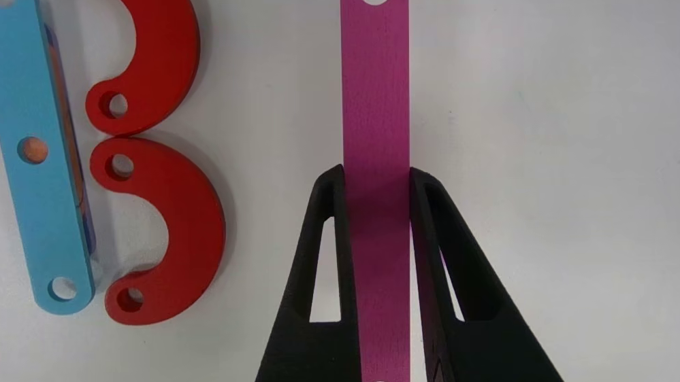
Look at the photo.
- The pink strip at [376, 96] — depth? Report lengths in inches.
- 4.9 in
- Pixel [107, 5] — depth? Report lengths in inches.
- 6.2 in
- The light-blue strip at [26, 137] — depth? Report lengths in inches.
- 5.9 in
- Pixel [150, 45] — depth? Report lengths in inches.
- 6.1 in
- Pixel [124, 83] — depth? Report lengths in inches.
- 6.1 in
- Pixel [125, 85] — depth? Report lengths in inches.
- 6.1 in
